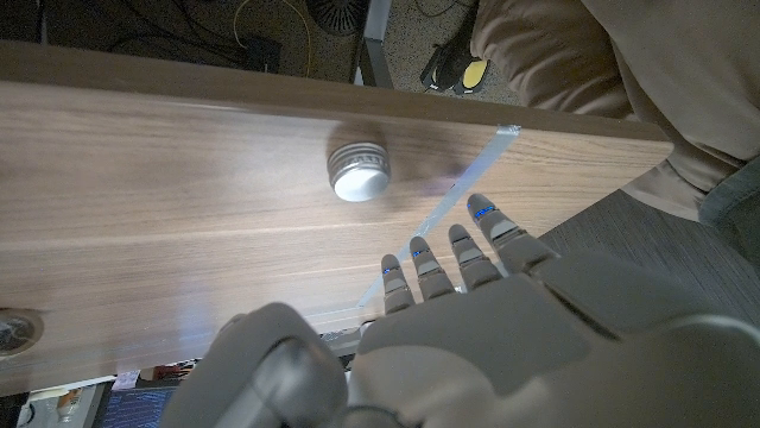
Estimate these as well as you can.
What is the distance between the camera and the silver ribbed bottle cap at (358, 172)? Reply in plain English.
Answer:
The camera is separated from the silver ribbed bottle cap at (358, 172) by 15.2 cm.
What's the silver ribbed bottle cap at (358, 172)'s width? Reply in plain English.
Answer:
The real width of the silver ribbed bottle cap at (358, 172) is roughly 3.6 cm.
